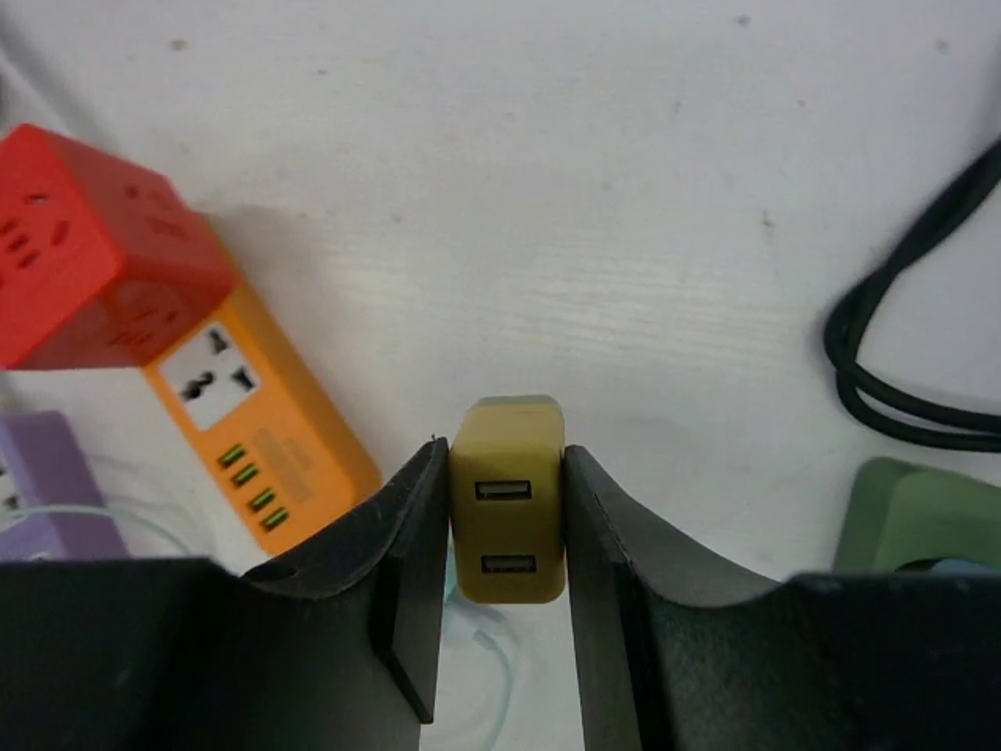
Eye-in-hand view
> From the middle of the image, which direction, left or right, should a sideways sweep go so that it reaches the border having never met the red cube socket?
right
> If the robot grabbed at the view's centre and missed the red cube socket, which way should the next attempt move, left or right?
left
